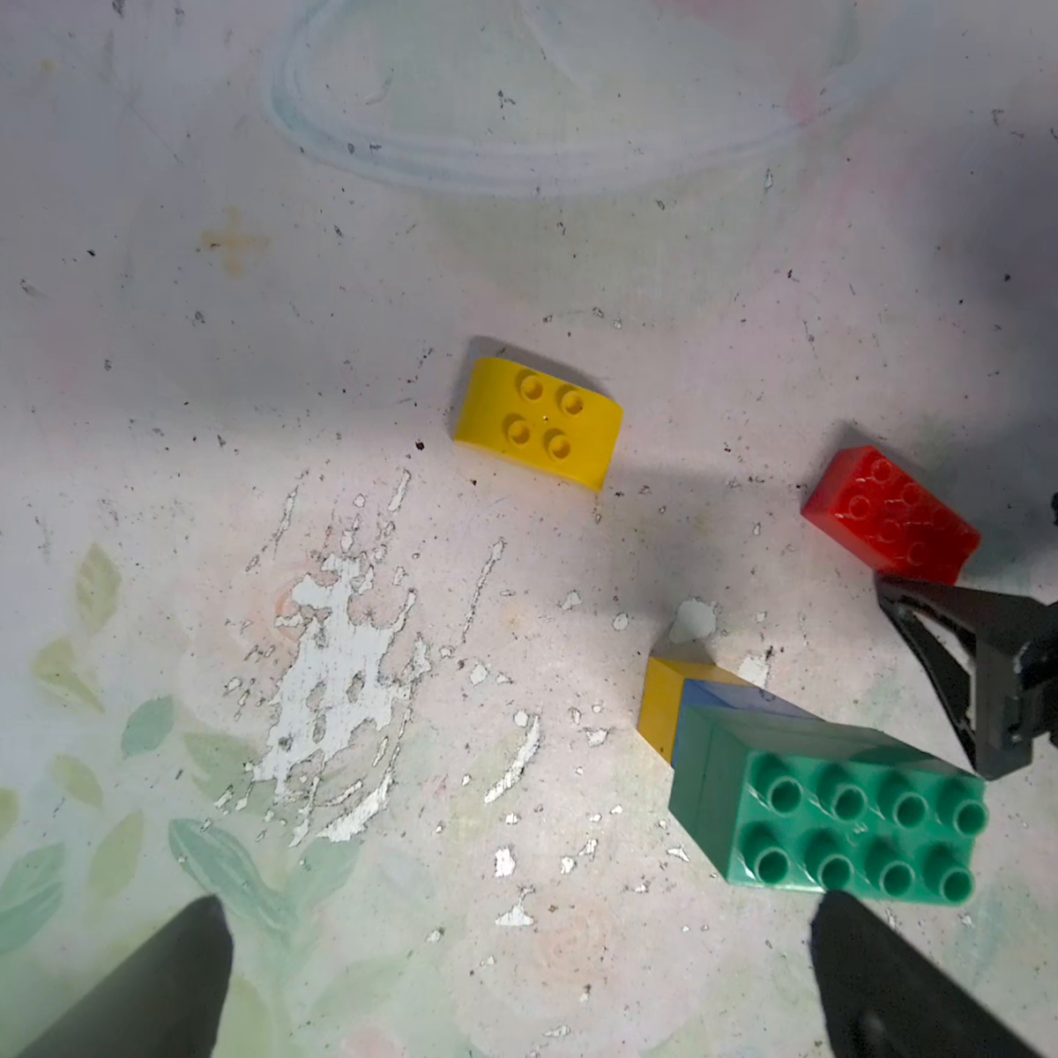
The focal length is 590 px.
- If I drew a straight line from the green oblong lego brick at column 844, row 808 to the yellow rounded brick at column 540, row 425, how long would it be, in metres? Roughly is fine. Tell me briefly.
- Roughly 0.15 m.
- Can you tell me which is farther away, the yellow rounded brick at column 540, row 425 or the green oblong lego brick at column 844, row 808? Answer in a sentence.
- The farther one is the yellow rounded brick.
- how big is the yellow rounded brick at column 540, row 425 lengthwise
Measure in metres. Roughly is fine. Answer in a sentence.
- It's about 0.06 m long.
